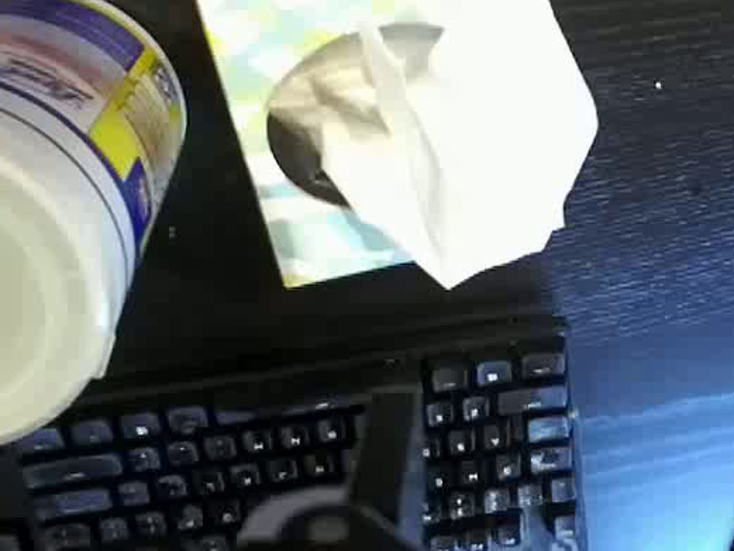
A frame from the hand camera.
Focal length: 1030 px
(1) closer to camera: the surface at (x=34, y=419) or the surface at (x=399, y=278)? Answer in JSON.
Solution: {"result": "surface at (x=34, y=419)"}
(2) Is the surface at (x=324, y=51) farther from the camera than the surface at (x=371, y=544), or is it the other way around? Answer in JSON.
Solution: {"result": "surface at (x=324, y=51)"}
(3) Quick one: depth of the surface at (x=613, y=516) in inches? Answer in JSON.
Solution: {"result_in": 24.2}
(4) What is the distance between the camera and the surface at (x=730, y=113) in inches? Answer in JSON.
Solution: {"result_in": 20.3}
